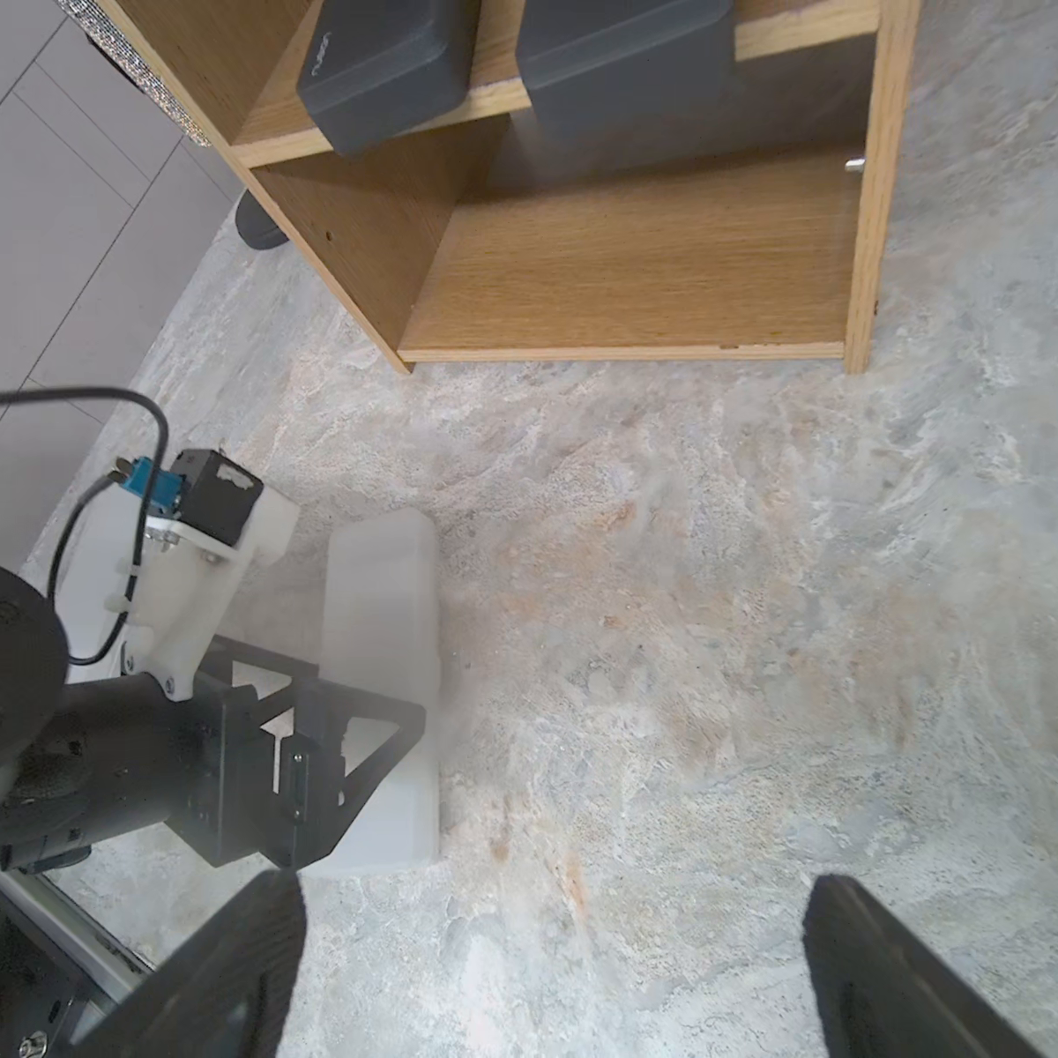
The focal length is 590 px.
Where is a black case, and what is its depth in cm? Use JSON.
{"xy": [385, 75], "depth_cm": 24.2}
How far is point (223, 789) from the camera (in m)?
0.23
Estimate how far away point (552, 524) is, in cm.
36.5
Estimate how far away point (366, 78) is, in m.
0.24
